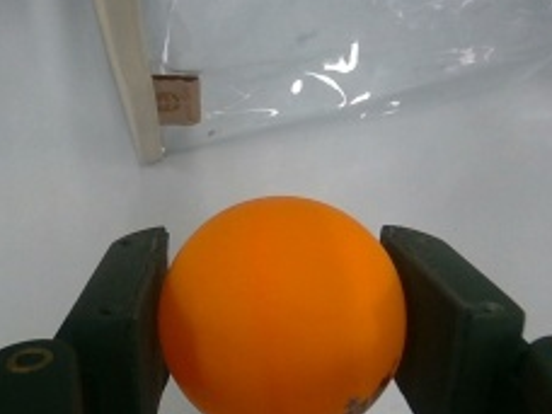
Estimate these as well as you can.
What would you say the width of the orange ball at (282, 301) is? No need to be exact.
4 cm
